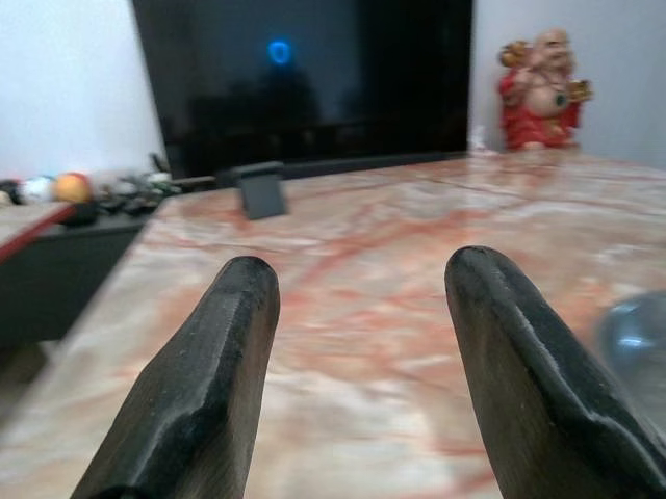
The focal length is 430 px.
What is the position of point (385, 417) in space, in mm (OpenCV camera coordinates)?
(30, 102, 261)

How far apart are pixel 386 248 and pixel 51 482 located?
14.43 inches

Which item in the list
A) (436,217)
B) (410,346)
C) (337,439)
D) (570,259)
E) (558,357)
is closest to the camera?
(558,357)

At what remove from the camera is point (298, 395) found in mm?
284

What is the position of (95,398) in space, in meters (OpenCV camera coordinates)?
(-0.172, 0.105, 0.300)

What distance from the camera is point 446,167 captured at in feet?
2.879

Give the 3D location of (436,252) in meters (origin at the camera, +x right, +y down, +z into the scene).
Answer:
(0.113, 0.000, 0.478)

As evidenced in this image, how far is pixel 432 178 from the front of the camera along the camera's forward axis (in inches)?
31.67

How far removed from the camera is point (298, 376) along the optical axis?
0.988 ft

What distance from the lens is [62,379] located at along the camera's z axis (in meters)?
0.323

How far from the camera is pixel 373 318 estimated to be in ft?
1.192

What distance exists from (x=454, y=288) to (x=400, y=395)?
19.4cm

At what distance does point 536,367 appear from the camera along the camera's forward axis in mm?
64

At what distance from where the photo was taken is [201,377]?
0.060 m

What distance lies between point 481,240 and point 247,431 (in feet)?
1.536

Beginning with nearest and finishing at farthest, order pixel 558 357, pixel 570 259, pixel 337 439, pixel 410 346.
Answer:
1. pixel 558 357
2. pixel 337 439
3. pixel 410 346
4. pixel 570 259

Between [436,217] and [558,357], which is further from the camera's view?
[436,217]

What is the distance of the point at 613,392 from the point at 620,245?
1.579 feet

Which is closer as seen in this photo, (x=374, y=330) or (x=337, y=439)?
(x=337, y=439)

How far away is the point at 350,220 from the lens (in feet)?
1.975

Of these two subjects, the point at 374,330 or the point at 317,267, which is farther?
the point at 317,267

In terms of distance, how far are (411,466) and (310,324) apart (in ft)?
0.520

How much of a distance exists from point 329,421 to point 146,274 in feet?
1.065
